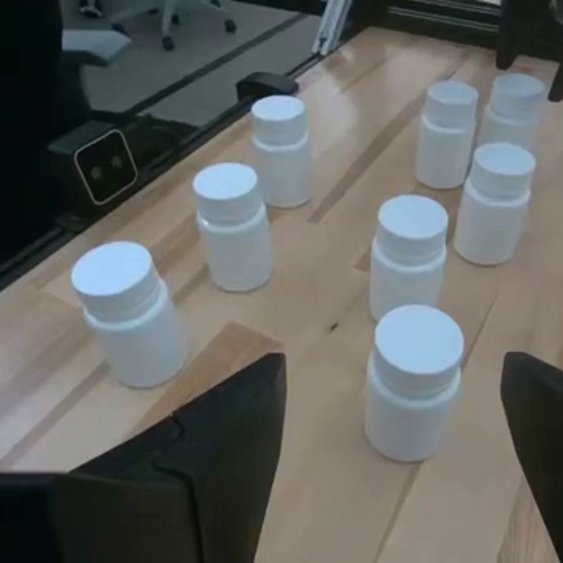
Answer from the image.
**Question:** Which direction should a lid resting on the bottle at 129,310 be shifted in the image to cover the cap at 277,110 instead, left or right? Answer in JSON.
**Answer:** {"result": "right"}

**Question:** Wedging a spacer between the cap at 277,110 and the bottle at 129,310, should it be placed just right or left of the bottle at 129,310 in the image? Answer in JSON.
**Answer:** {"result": "right"}

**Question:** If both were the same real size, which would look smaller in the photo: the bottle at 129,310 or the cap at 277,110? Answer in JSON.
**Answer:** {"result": "the cap"}

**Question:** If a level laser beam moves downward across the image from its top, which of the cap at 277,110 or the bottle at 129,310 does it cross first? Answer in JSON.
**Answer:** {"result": "the cap"}

